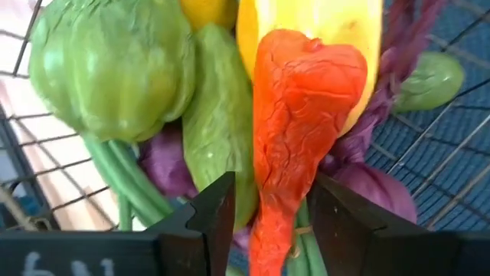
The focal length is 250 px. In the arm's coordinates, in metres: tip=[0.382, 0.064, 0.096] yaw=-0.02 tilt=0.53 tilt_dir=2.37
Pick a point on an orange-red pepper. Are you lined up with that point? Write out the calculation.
Orange-red pepper: at (298, 100)
Going straight down, the gripper lands at: (272, 181)
Error right in the picture ≈ 0.018 m
Error up in the picture ≈ 0.029 m
Picture right, in the arm's axes = (cos(yaw), sin(yaw)) = (cos(-0.02), sin(-0.02)) = (1.000, -0.020)
Picture up, in the arm's axes = (-sin(yaw), cos(yaw)) = (0.020, 1.000)
Move = error right · picture right + error up · picture up = 0.018 · (1.000, -0.020) + 0.029 · (0.020, 1.000) = (0.019, 0.029) m
New position = tip + move = (0.382, 0.064) + (0.019, 0.029) = (0.401, 0.093) m
Distance to move = √(0.019² + 0.029²) = 0.035 m
Lined up (within 0.02 m)? 0.035 ≥ 0.02, so no
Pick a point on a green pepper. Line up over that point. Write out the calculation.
Green pepper: at (107, 69)
Going straight down, the gripper lands at: (272, 181)
Error right in the picture ≈ -0.054 m
Error up in the picture ≈ 0.045 m
Picture right, in the arm's axes = (cos(yaw), sin(yaw)) = (cos(-0.02), sin(-0.02)) = (1.000, -0.020)
Picture up, in the arm's axes = (-sin(yaw), cos(yaw)) = (0.020, 1.000)
Move = error right · picture right + error up · picture up = -0.054 · (1.000, -0.020) + 0.045 · (0.020, 1.000) = (-0.053, 0.046) m
New position = tip + move = (0.382, 0.064) + (-0.053, 0.046) = (0.329, 0.110) m
Distance to move = √((-0.053)² + 0.046²) = 0.070 m
Lined up to begin with (within 0.02 m)? 0.070 ≥ 0.02, so no
